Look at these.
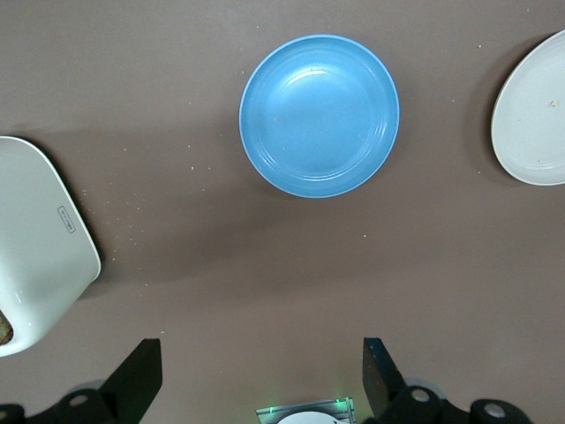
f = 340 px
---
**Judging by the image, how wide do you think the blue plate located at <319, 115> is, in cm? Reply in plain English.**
About 20.0 centimetres across.

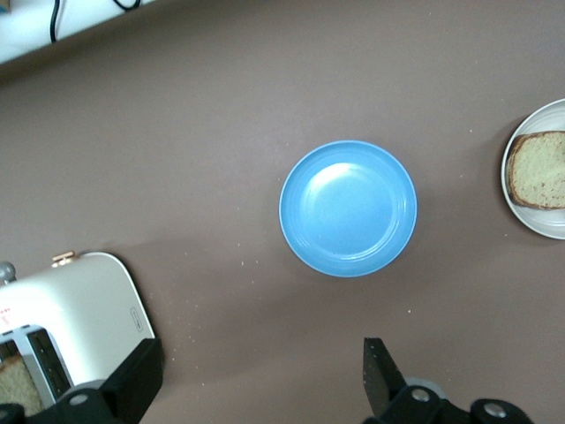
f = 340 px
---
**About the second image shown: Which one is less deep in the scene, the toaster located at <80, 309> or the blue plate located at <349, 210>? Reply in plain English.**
The toaster is closest.

